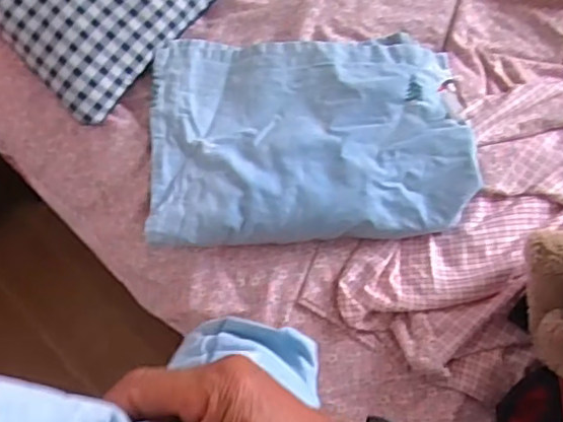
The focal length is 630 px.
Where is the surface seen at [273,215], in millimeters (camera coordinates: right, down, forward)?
(-9, 5, 679)

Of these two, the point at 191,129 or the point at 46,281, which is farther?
the point at 46,281

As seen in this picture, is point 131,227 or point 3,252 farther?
point 3,252

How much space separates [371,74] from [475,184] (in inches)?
6.86

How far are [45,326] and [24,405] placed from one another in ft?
3.613

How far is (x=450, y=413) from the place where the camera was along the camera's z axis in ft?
2.174

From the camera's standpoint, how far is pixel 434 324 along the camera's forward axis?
26.31 inches

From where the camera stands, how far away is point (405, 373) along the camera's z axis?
0.680 meters

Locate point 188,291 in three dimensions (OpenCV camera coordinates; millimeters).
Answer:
(-108, 93, 726)

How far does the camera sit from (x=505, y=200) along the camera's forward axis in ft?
2.366

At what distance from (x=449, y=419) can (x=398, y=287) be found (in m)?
0.147

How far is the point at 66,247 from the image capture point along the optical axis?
1.193 metres

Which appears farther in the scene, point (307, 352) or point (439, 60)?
point (439, 60)

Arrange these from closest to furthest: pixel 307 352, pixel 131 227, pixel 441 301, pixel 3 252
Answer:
pixel 307 352 < pixel 441 301 < pixel 131 227 < pixel 3 252

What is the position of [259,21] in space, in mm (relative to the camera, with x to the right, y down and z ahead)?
(-28, -236, 784)

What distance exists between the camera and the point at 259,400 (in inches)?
10.70

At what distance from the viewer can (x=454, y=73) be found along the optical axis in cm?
75.5

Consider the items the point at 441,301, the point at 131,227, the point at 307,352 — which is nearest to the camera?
the point at 307,352

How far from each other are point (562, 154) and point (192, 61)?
0.450 meters

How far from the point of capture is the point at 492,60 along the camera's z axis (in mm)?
773

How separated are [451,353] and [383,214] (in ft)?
0.533

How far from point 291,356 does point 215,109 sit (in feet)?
1.176

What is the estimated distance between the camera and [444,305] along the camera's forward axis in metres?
0.671
